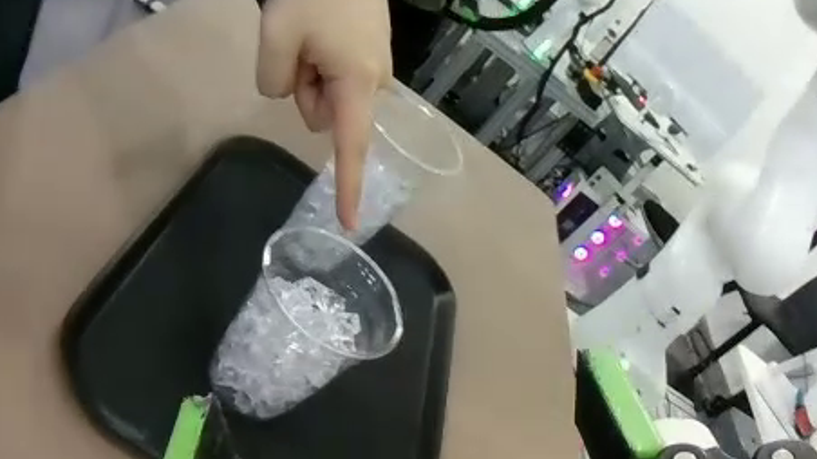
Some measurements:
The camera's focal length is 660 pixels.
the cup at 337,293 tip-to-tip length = 11.8 cm
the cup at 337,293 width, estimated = 7.5 cm
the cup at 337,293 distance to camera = 40.5 cm
